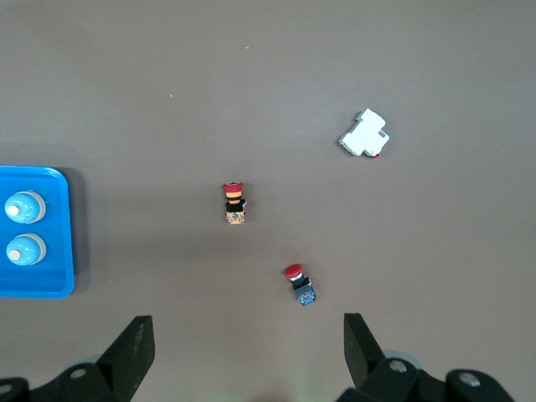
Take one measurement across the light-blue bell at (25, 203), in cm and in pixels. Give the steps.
Physical size ≈ 6.1 cm
Edge pixels: (25, 191), (25, 223)
Apparent size = 223 - 191 = 32 px
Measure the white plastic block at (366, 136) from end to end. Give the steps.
Physical size ≈ 8.0 cm
Edge pixels: (353, 153), (381, 118)
Apparent size = √((381 - 353)² + (153 - 118)²) = 45 px
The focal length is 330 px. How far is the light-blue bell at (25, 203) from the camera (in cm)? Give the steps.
Distance = focal length × physical size / apparent size = 330 × 6.1 / 32 = 62.9 cm
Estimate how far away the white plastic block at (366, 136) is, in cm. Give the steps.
Distance = focal length × physical size / apparent size = 330 × 8.0 / 45 = 58.7 cm
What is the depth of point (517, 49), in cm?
59.0
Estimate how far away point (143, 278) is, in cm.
66.9
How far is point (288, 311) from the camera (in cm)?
68.0
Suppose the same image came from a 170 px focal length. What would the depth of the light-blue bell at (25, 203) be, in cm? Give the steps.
Distance = focal length × physical size / apparent size = 170 × 6.1 / 32 = 32.4 cm
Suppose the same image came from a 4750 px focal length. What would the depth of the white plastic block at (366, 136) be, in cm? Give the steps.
Distance = focal length × physical size / apparent size = 4750 × 8.0 / 45 = 844.4 cm
